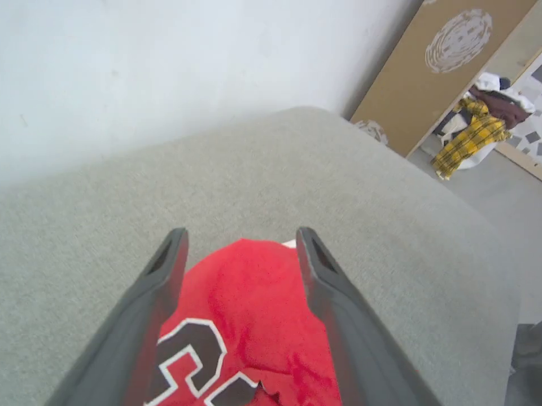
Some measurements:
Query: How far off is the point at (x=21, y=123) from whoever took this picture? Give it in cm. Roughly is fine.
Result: 32 centimeters.
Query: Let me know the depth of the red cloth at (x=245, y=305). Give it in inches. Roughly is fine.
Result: Approximately 7 inches.
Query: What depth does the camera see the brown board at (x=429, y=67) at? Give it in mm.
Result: I'd estimate 831 millimeters.
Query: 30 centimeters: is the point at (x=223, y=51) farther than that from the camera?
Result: yes
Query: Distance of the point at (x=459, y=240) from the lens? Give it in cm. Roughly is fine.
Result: Depth: 40 centimeters.
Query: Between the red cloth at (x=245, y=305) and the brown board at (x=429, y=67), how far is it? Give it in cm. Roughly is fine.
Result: I get 93 centimeters.
